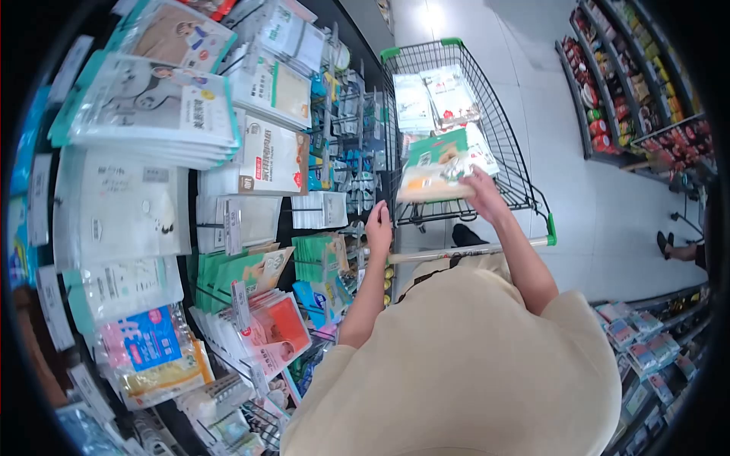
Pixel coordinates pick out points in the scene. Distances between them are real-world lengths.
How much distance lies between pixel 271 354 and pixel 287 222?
0.446 metres

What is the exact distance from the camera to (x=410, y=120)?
0.924 meters

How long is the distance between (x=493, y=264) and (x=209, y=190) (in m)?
0.694

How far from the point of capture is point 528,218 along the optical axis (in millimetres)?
1255

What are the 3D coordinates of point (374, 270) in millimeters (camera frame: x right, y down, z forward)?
(20, 88, 564)

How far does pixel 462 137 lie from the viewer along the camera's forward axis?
0.554 meters

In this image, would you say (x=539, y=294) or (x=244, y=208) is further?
(x=244, y=208)

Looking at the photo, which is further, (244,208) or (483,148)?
(483,148)

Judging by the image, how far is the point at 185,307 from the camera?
553mm

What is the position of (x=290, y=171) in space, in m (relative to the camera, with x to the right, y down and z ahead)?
(-0.212, -0.176, 0.614)

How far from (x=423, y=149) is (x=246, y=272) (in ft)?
1.955

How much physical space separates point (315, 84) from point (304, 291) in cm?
79.2

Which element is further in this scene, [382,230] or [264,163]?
[382,230]

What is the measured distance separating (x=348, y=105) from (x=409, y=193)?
0.764 metres

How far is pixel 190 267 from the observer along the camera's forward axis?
544 mm

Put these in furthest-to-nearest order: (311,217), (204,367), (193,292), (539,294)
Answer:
(311,217) > (193,292) > (204,367) > (539,294)

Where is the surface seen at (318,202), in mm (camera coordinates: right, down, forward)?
(-162, -107, 780)

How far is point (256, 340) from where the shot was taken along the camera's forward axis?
55.0cm

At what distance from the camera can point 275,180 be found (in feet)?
1.824

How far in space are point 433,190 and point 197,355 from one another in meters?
0.705

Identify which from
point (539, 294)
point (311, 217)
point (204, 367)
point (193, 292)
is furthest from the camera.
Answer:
point (311, 217)

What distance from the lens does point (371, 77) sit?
3.623ft

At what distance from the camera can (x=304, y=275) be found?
0.795 m
